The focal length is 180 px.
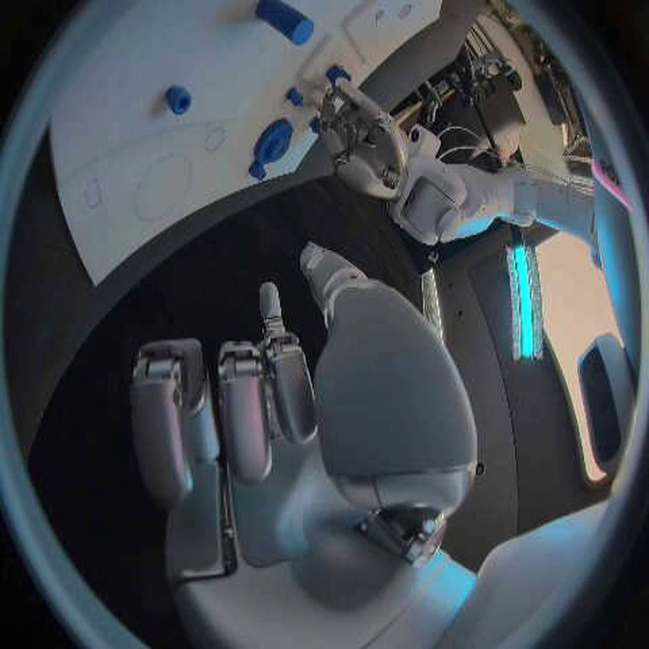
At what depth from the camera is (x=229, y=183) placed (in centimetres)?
20.8

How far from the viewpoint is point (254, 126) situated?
156 mm

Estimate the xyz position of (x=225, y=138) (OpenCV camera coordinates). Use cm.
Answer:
(-9.8, -15.4, 13.6)

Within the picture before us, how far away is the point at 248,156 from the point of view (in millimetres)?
194

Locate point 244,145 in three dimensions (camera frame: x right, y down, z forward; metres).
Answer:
(-0.092, -0.174, 0.170)

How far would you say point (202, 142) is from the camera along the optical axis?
11.6 cm

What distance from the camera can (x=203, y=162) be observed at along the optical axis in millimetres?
139

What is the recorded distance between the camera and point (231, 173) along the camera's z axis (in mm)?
196

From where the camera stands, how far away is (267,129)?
0.174 m

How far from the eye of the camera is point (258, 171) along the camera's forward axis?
22.1 centimetres

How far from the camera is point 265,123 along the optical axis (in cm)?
16.5
